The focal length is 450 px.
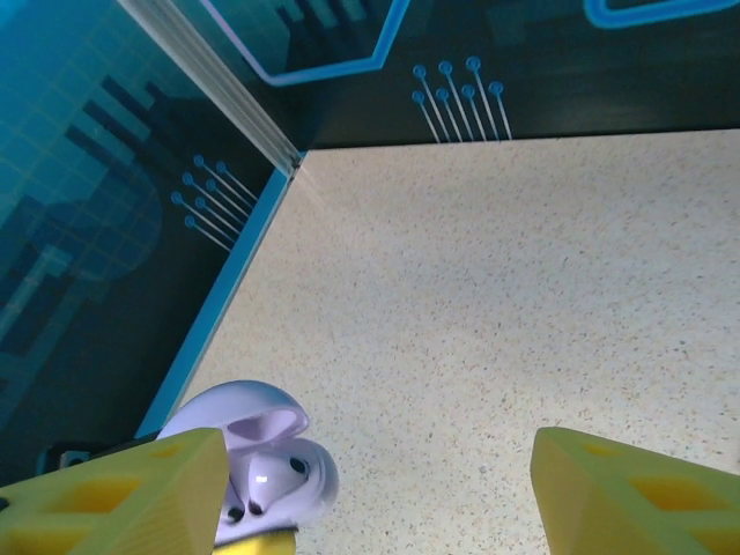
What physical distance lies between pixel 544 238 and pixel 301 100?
1.453 ft

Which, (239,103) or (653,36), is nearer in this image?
(653,36)

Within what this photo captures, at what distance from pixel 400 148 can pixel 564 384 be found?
441mm

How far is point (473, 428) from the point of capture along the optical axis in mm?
463

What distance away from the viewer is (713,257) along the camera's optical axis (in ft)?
1.423

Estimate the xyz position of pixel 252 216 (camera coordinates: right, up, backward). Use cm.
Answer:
(-21.8, 12.0, -83.1)

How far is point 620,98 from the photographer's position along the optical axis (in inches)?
20.01

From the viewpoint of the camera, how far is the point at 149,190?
67.9 cm

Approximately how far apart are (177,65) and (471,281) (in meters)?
0.551

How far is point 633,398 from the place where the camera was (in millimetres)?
410

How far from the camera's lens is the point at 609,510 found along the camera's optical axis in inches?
2.53

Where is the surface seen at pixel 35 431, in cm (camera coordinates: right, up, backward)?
(-44.7, -19.9, -59.5)

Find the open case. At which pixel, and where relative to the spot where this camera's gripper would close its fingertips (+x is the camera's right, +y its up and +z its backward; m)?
[264, 465], offset (-0.031, -0.015, -0.029)

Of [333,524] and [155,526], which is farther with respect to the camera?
[333,524]

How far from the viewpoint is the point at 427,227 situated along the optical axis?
0.617 m

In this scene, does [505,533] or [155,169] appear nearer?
[505,533]

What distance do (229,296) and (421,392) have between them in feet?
1.295

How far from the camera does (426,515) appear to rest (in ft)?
1.461
